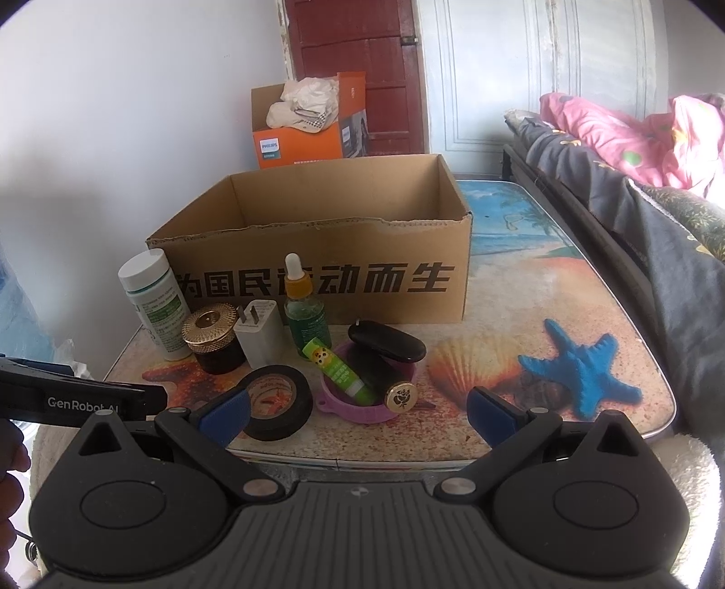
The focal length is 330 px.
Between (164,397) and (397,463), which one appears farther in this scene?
(397,463)

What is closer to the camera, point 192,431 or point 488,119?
point 192,431

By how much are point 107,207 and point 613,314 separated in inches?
43.43

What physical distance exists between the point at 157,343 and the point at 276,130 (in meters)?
1.26

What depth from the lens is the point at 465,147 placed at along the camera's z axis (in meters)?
1.85

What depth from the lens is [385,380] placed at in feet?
0.71

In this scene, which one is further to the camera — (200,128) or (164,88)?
(200,128)

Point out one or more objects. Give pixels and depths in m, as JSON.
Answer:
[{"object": "open cardboard box", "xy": [316, 267], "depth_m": 0.278}, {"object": "green tube", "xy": [337, 369], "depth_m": 0.235}, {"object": "purple dish", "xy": [361, 412], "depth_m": 0.222}]

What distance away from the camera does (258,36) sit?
1289 mm

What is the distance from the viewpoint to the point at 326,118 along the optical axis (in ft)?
3.88

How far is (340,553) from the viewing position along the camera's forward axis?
0.133ft

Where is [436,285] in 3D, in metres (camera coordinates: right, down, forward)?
(0.064, -0.019, 0.277)

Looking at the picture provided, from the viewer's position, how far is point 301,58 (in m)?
1.62

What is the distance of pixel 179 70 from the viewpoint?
859mm

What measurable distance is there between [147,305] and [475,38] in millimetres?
2088

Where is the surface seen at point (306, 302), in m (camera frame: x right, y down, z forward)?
(-0.041, -0.005, 0.259)

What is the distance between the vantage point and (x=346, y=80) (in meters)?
1.18

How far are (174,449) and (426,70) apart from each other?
6.938 ft
